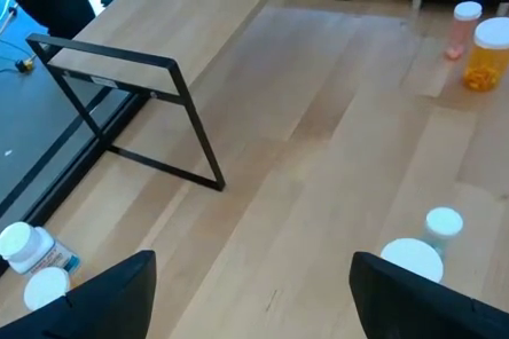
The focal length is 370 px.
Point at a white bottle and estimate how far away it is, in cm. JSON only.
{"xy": [28, 246], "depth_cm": 37.8}
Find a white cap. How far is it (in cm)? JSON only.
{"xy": [502, 30], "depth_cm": 38.8}
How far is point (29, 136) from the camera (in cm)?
204.5
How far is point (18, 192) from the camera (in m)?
1.814
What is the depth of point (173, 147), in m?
0.510
